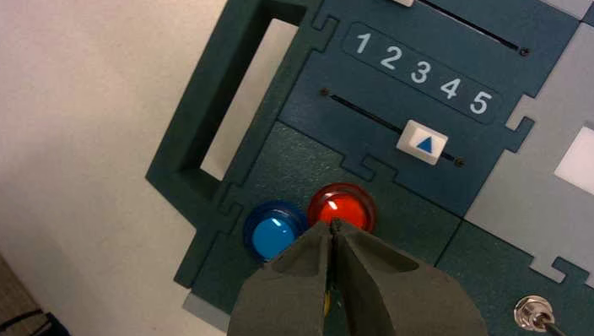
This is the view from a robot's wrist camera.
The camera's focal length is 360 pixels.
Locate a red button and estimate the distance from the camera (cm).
(340,206), 16.6 cm
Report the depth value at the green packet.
Not in view
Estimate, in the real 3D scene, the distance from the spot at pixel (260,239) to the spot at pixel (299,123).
About 5.8 cm
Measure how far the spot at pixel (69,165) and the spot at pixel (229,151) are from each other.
About 13.3 cm
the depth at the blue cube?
Not visible
